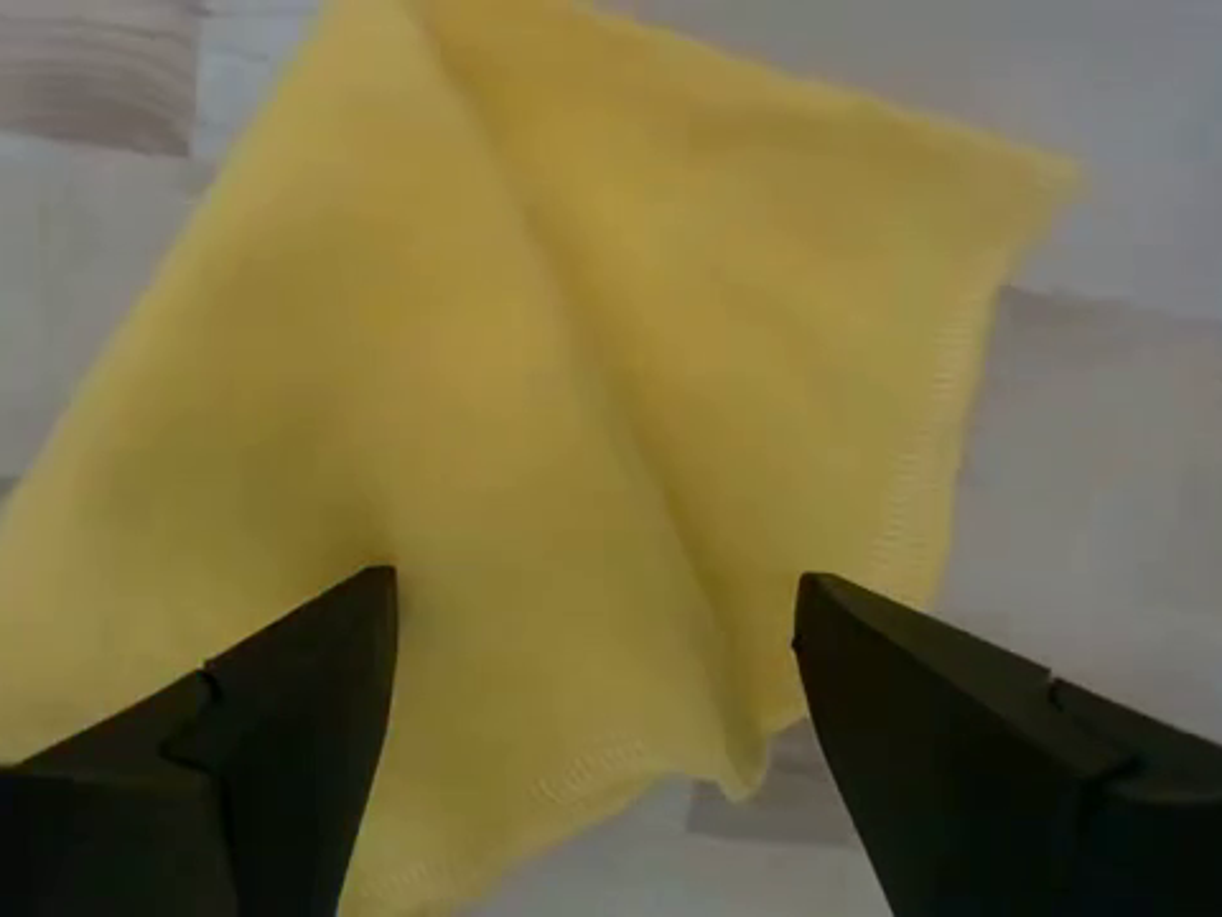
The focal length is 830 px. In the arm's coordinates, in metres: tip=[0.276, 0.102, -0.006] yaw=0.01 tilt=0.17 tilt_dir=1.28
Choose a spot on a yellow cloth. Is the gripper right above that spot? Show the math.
Yellow cloth: pixel (523, 408)
Where the gripper would land: (597, 592)
Error right in the picture ≈ -0.010 m
Error up in the picture ≈ 0.025 m
Picture right, in the arm's axes = (cos(yaw), sin(yaw)) = (cos(0.01), sin(0.01)) = (1.000, 0.010)
Picture up, in the arm's axes = (-sin(yaw), cos(yaw)) = (-0.010, 1.000)
Move = error right * picture right + error up * picture up = -0.010 * (1.000, 0.010) + 0.025 * (-0.010, 1.000) = (-0.010, 0.025) m
Goal = tip + move = (0.276, 0.102) + (-0.010, 0.025) = (0.266, 0.127) m
Distance to move = sqrt((-0.010)^2 + 0.025^2) = 0.027 m
Lined up (within 0.02 m)? 0.027 >= 0.02, so no
